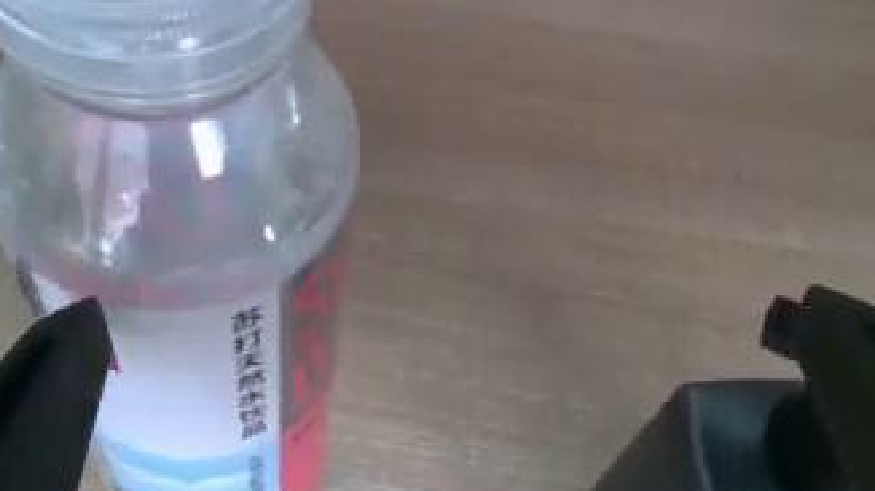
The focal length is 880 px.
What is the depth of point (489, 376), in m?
0.294
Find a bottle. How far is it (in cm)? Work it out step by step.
Position in the image: (170, 291)
Opposite edges: (0, 243), (345, 214)
Span in pixels = √((345 − 0)² + (243 − 214)²) = 346 px
Real span ≈ 4.7 cm
Distance from the camera = focal length × real span ÷ span in pixels = 880 × 4.7 ÷ 346 = 12.0 cm
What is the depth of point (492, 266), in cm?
31.5
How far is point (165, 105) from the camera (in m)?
0.094
